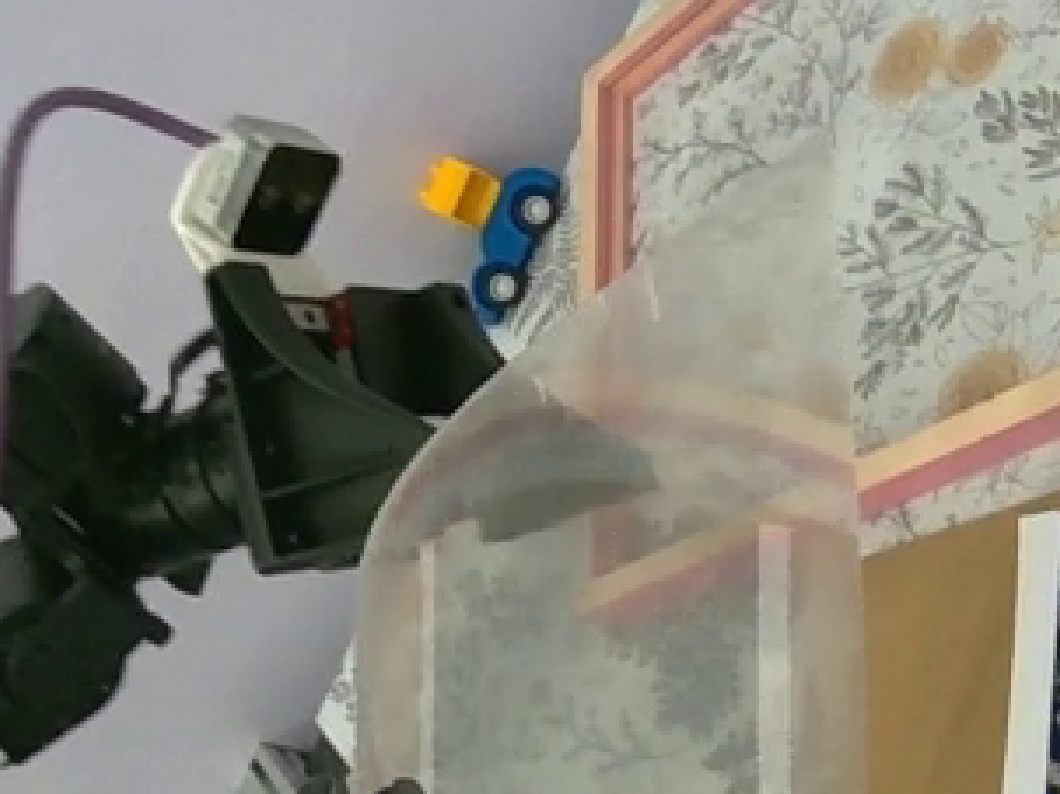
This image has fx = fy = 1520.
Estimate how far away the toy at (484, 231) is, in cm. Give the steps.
True span ~ 7.2 cm
Edge pixels: (423, 203), (534, 254)
Span in pixels = sqrt((534 - 423)**2 + (254 - 203)**2) = 122 px
Distance from the camera = focal length * true span / span in pixels = 1520 * 7.2 / 122 = 89.7 cm
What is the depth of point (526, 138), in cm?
93.5
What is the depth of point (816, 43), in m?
0.724
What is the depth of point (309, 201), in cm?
54.4
